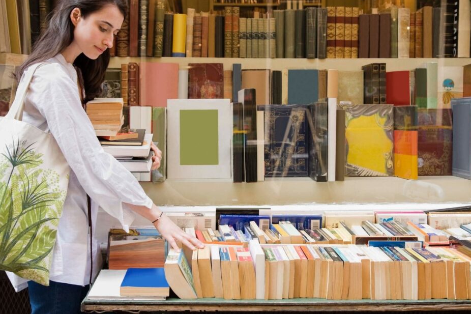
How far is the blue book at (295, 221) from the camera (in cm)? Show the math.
Opposite edges: (271, 222), (322, 222)
Physical size ≈ 24.4 cm
Size in pixels = 322 − 271 = 51 px
Focal length ≈ 540 px
Distance = focal length × physical size / size in pixels = 540 × 24.4 / 51 = 258.4 cm
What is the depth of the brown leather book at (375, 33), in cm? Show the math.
Opposite edges: (374, 14), (374, 58)
Physical size ≈ 24.1 cm
Size in pixels = 58 − 14 = 44 px
Distance = focal length × physical size / size in pixels = 540 × 24.1 / 44 = 295.8 cm
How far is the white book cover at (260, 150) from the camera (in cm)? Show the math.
Opposite edges: (260, 110), (260, 181)
Physical size ≈ 39.0 cm
Size in pixels = 181 − 110 = 71 px
Distance = focal length × physical size / size in pixels = 540 × 39.0 / 71 = 296.6 cm
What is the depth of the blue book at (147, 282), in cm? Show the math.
Opposite edges: (119, 287), (169, 287)
Physical size ≈ 17.9 cm
Size in pixels = 169 − 119 = 50 px
Distance = focal length × physical size / size in pixels = 540 × 17.9 / 50 = 193.3 cm
